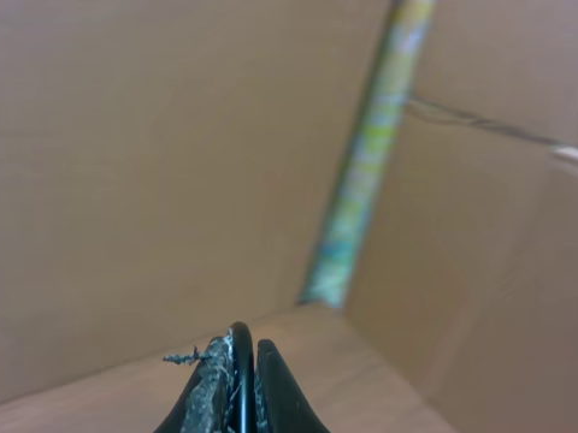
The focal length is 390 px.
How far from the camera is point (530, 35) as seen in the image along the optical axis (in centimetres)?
46.4

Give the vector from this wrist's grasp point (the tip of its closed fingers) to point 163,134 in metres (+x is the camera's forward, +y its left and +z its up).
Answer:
(0.339, 0.134, 0.128)

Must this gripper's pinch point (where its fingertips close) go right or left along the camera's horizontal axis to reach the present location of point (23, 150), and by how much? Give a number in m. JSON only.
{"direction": "left", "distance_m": 0.248}

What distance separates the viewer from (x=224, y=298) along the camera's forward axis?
0.627 metres

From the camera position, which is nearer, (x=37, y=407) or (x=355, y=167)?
(x=37, y=407)

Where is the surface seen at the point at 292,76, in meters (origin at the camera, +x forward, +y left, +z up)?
(0.504, -0.003, 0.180)

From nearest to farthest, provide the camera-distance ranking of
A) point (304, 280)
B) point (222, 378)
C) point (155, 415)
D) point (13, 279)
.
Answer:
point (222, 378) < point (13, 279) < point (155, 415) < point (304, 280)

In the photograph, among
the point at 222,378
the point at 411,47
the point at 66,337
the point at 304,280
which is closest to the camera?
the point at 222,378

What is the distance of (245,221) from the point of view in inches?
22.73

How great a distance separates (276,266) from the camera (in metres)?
0.668

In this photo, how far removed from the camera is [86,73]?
0.357 meters

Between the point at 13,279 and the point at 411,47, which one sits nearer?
the point at 13,279

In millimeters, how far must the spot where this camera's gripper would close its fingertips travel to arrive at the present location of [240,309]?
587

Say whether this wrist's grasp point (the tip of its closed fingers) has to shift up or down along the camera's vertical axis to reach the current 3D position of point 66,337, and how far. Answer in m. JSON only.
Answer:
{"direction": "down", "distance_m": 0.122}

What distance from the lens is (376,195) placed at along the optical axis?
0.678m

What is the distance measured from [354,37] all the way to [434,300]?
0.402 metres

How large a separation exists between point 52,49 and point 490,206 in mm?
529

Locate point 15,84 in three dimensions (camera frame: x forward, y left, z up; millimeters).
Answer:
(326, 245, 118)

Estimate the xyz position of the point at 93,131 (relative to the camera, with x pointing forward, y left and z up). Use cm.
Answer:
(38.6, 20.2, 8.8)

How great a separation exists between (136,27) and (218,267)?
1.138 feet

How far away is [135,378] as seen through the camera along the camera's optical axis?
1.807 ft

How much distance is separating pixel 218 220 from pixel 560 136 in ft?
1.370

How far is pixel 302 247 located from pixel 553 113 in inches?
15.36

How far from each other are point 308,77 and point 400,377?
0.481 meters

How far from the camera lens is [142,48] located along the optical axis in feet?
1.237

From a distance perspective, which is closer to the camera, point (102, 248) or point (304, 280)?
point (102, 248)

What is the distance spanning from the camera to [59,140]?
0.369 metres
